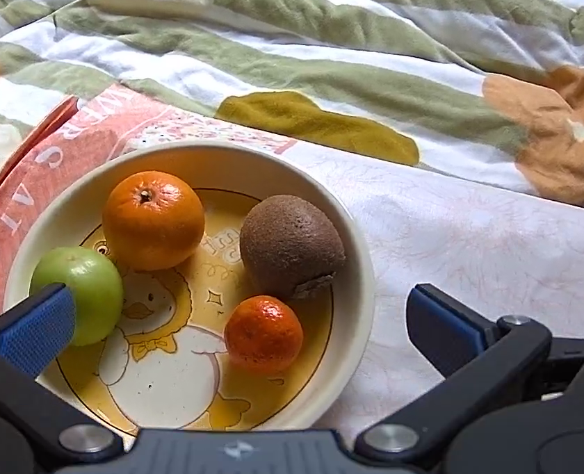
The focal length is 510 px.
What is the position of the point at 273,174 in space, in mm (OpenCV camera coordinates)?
(-11, -37, 307)

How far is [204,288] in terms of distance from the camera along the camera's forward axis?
29.1 centimetres

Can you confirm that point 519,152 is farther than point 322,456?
Yes

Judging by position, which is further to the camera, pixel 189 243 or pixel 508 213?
pixel 508 213

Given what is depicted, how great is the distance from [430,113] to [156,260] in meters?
0.436

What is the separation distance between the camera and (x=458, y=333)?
10.8cm

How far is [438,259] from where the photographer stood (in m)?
0.306

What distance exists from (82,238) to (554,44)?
0.680 metres

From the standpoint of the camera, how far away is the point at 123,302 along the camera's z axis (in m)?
0.267

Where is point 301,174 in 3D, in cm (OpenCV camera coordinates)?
(0.6, -3.6, 29.6)

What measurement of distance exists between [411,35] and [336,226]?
51.5 centimetres

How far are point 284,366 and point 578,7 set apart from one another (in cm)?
75.6

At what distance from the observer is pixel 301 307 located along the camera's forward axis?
0.278m

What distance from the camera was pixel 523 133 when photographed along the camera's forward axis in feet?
1.897

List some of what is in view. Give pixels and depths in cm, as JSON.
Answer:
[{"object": "bowl", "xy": [362, 295], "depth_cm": 25.7}]

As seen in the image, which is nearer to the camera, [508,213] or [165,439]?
[165,439]

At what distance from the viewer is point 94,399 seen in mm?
252

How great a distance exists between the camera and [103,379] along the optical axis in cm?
25.9
